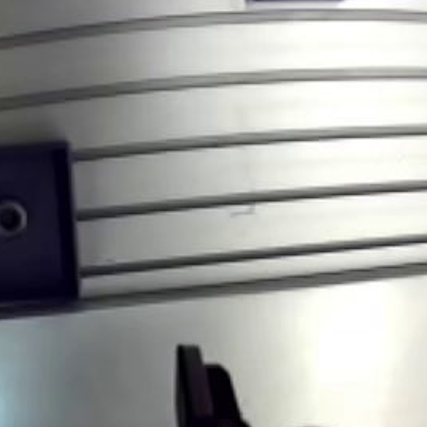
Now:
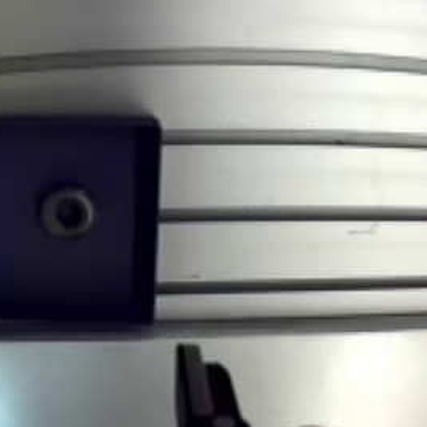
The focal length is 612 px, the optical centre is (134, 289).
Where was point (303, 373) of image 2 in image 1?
[210, 331]
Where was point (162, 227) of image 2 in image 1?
[80, 224]
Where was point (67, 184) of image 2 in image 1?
[5, 198]
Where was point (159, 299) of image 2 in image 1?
[84, 280]
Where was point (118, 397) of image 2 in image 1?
[64, 361]
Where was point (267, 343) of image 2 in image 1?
[176, 308]
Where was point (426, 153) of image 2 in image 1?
[289, 145]
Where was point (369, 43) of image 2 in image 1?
[230, 64]
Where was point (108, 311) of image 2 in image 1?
[48, 292]
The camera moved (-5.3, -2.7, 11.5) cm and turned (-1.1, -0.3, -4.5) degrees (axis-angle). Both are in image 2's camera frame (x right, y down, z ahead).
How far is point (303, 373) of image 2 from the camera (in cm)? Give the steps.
Same point in image 1: (210, 331)
Lens distortion: too large to triangulate
Estimated depth: about 41.8 cm
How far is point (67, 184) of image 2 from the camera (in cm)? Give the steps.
Same point in image 1: (5, 198)
Lens distortion: small
Corrected for the turn = (5, 198) rotated by (1.1, 0.3, 4.5) degrees = (16, 176)
Disparity in x = 16 - 67 = -51 px
Pixels from centre = 16 - 134 = -118 px
Depth = (focal length * move right - pixels from centre * move ahead) / disparity = (612 * (-5.3) - (-118) * 11.5) / (-51) = (-3243.6 - (-1357)) / (-51) = -1886.6 / (-51) = 37.0 cm
